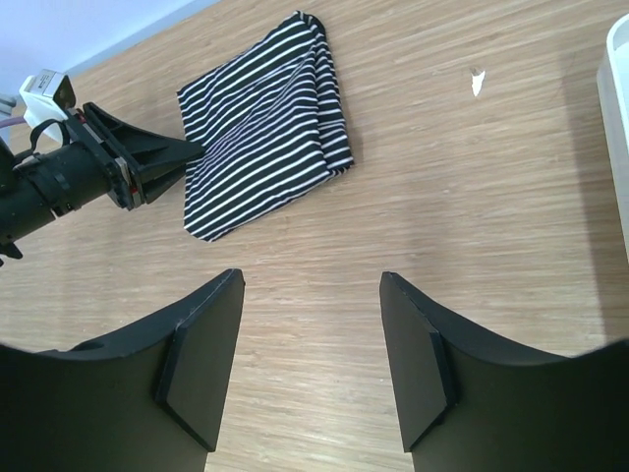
> What's the camera depth reading for the spot at 213,295, in inches? Roughly is fine. Answer in JSON.
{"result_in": 5}
> Measure the spot at 314,442 to the spot at 577,336, straight line. Answer in inches. Roughly is fine. Answer in JSON.
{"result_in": 9}
> What's farther from the viewpoint: the spot at 414,279 or the spot at 352,77? Answer in JSON.
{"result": "spot at 352,77"}
> Say the depth of the spot at 314,442. Answer in inches. Roughly is fine. Answer in JSON.
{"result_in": 13}
> Give the depth of the spot at 577,336 relative to the camera. Answer in inches. Roughly is fine. Answer in JSON.
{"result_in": 10}
